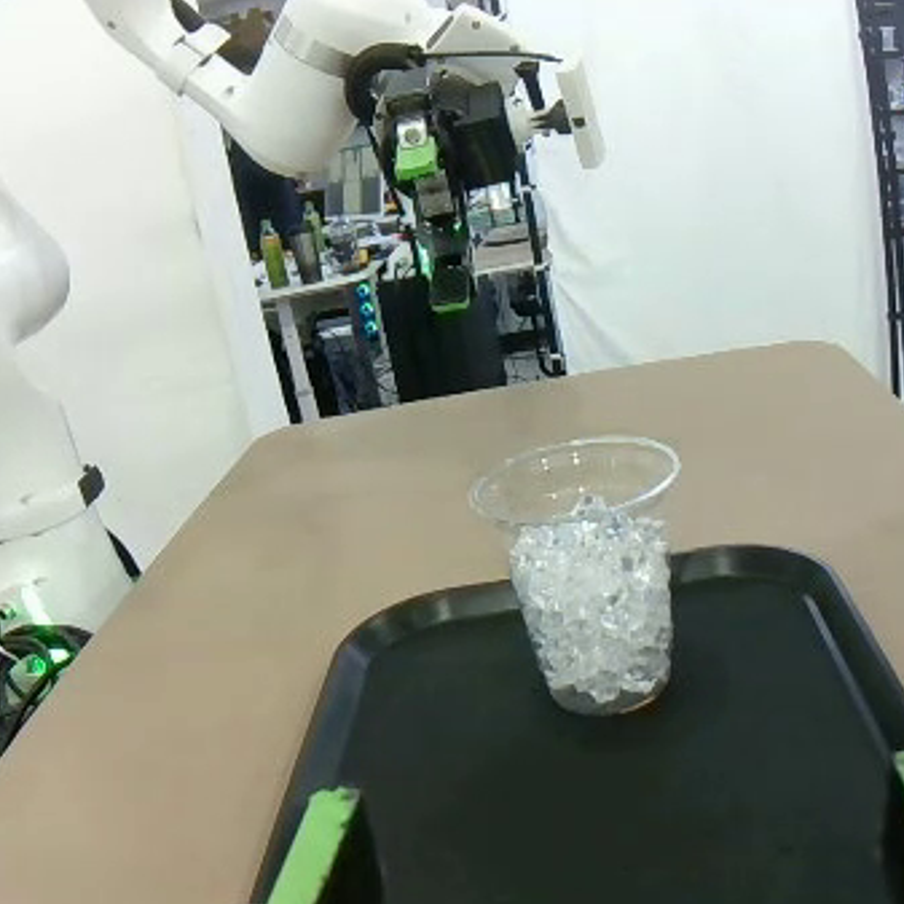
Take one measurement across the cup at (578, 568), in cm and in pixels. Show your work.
True size ≈ 12.7 cm
Endpoints: (578, 441), (578, 712)
Size in pixels = 712 - 441 = 271 px
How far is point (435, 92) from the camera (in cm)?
59.0
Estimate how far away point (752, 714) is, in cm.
41.3
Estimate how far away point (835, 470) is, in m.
0.641
